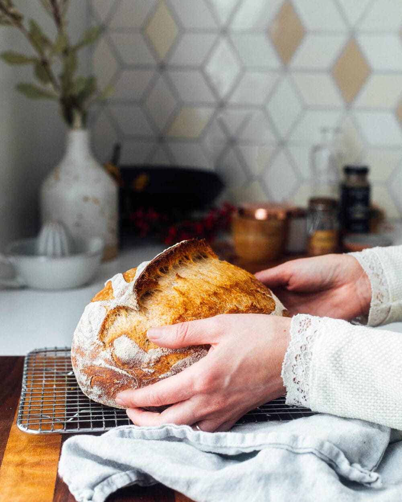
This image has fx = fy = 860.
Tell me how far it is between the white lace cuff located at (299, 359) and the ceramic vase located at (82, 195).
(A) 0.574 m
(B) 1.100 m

(A) 0.574 m

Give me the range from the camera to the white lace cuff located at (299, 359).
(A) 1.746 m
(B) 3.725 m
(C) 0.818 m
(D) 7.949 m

(C) 0.818 m

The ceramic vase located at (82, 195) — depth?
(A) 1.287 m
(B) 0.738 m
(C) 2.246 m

(A) 1.287 m

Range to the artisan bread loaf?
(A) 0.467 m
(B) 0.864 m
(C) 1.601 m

(B) 0.864 m

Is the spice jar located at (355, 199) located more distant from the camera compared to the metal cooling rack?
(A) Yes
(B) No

(A) Yes

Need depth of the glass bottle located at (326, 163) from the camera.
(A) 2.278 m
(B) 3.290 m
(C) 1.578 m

(C) 1.578 m

